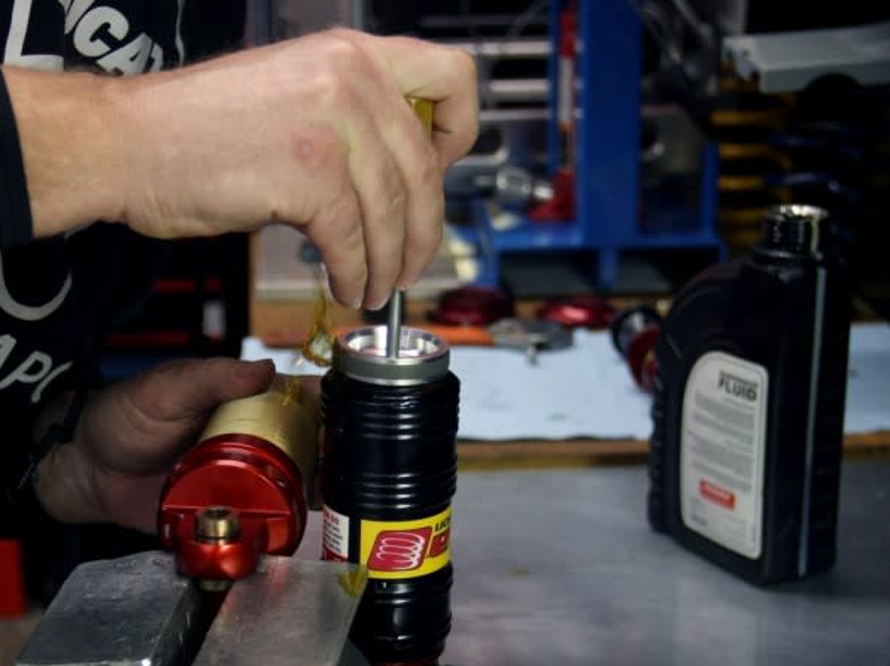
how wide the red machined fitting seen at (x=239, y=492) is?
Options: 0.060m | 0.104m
0.060m
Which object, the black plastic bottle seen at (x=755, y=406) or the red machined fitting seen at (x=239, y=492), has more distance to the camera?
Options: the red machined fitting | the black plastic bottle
the black plastic bottle
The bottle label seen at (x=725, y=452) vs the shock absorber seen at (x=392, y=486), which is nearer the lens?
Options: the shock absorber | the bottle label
the shock absorber
